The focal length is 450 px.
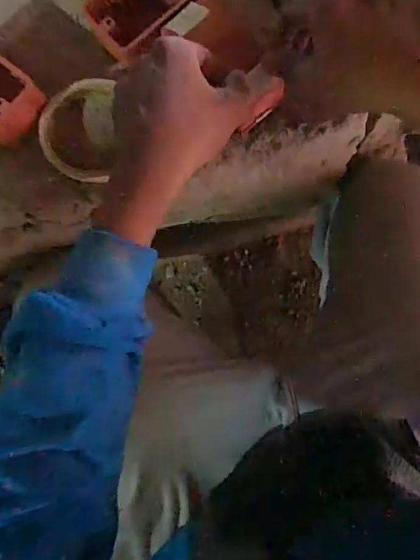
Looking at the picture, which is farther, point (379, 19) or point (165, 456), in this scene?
point (165, 456)

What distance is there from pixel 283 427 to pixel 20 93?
1.231 ft

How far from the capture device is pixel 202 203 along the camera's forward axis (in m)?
0.451

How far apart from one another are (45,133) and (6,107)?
3.4 centimetres

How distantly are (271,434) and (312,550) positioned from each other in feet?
0.310

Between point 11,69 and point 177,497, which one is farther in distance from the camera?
point 177,497

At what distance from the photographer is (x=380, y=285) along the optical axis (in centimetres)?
45.5

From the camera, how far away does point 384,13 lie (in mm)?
358

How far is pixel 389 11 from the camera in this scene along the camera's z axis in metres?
0.356

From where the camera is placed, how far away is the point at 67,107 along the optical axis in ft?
1.247

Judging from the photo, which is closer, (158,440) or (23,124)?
(23,124)

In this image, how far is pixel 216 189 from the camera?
0.449 m

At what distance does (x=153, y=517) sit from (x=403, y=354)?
274mm

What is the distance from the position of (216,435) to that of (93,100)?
12.91 inches

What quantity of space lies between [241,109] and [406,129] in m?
0.157

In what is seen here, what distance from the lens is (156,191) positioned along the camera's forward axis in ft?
1.400

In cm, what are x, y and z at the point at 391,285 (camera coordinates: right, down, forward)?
(18.8, 0.5, 45.2)

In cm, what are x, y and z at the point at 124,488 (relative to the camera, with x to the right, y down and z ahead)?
(-7.2, 18.0, 43.3)

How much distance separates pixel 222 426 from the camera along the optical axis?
0.456m

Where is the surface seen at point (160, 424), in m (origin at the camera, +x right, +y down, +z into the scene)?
(-0.044, 0.134, 0.454)

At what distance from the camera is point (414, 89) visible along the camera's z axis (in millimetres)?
371
